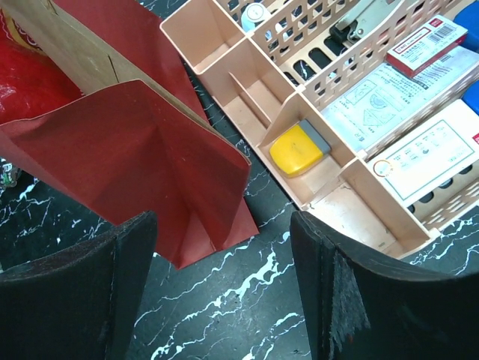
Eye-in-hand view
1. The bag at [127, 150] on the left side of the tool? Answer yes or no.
Yes.
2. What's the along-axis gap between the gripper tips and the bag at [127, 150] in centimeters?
About 2.7 cm.
